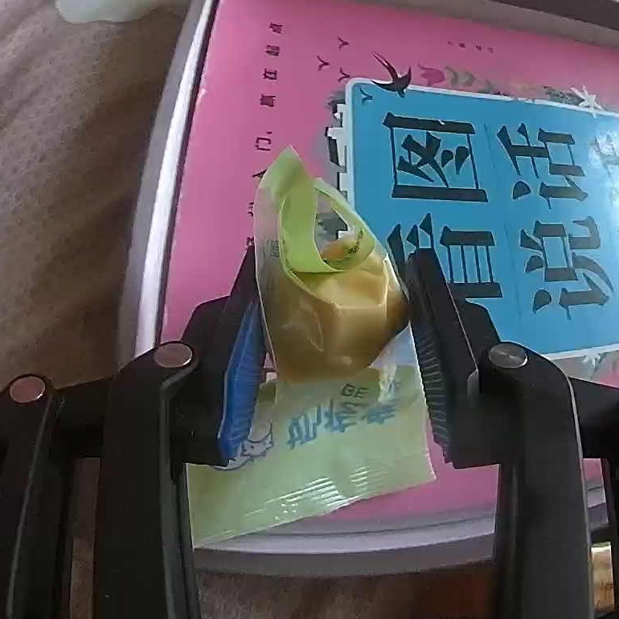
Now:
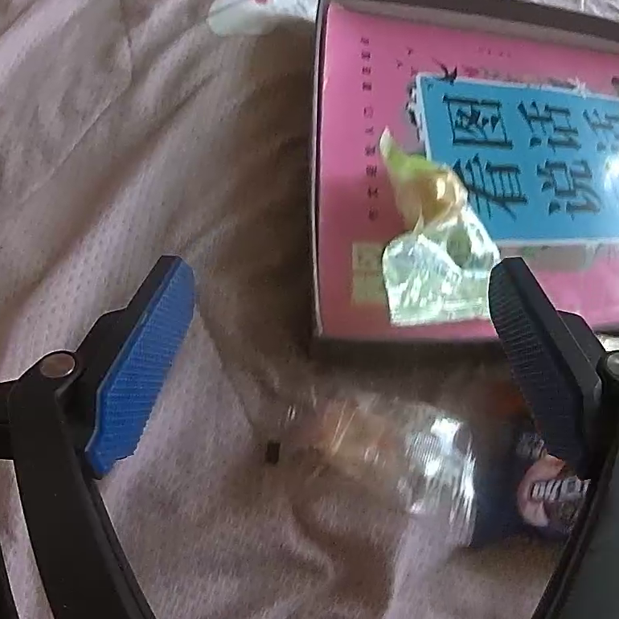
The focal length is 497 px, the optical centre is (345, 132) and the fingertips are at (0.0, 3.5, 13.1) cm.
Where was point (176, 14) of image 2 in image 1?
out of view
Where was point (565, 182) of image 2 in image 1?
[561, 257]
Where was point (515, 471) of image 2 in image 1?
out of view
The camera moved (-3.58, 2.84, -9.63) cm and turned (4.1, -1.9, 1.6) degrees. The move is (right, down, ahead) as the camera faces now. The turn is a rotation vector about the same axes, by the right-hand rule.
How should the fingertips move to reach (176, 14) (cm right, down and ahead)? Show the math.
In image 1: out of view, so can't triangulate
Estimated depth ≈ 29.4 cm
Right of the camera ≈ -10.7 cm
Down from the camera ≈ -7.4 cm
From the fingertips = (right, down, depth) - fingertips = (-10.7, -7.4, 29.4) - (0.0, 3.5, 13.1) = (-10.7, -10.9, 16.3) cm
Between the fingers? no
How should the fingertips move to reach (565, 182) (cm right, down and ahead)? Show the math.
In image 1: (561, 257)
Lens distortion: large, but it mostly cancels out here
Without the rotation = (561, 257) rotated by (-4.1, 1.9, -1.6) degrees = (590, 291)
Parallax in y = 291 - 182 = 109 px
Pixels from centre = 291 - 132 = 159 px
Depth = (focal length × move down - pixels from centre × move ahead) / parallax = (497 × 2.84 - 159 × (-9.63)) / 109 = (1411.48 - (-1531.17)) / 109 = 2942.65 / 109 = 27.0 cm
Right of the camera ≈ 12.9 cm
Down from the camera ≈ 2.9 cm
From the fingertips = (right, down, depth) - fingertips = (12.9, 2.9, 27.0) - (0.0, 3.5, 13.1) = (12.9, -0.6, 13.9) cm
Between the fingers? no
